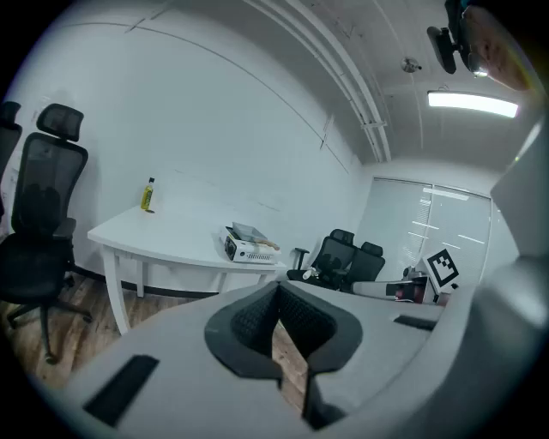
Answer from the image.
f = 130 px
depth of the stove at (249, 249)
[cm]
59.6 centimetres.

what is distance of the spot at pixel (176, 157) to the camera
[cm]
79.7 centimetres.

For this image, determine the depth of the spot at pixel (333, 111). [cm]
157.2 centimetres.

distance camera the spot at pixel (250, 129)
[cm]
105.1 centimetres.

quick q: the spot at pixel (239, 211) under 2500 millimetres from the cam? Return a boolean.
True

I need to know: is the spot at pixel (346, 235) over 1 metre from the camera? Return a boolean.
True

